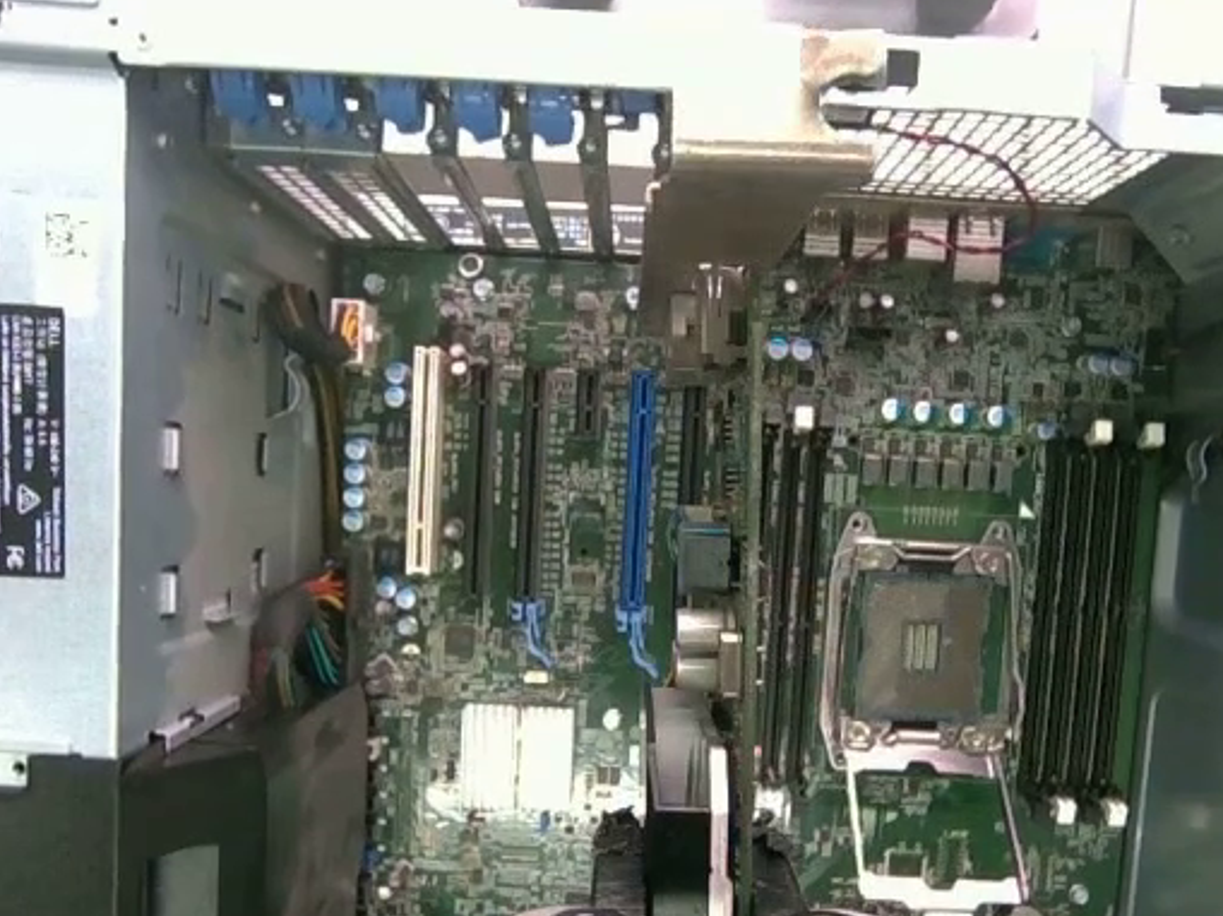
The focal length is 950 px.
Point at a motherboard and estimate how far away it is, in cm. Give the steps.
Position in the image: (943, 433)
Endpoints: (378, 591), (1142, 591)
Size in the image = 1142 - 378 = 764 px
Physical size ≈ 30.1 cm
Distance from the camera = focal length · physical size / size in the image = 950 · 30.1 / 764 = 37.4 cm
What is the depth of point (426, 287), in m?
0.36
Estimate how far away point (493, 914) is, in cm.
38.3
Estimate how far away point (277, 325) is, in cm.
30.2
